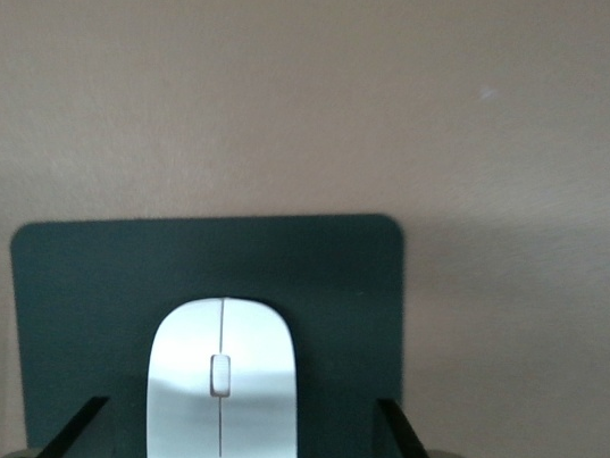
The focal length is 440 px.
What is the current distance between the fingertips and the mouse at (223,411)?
0.9 centimeters.

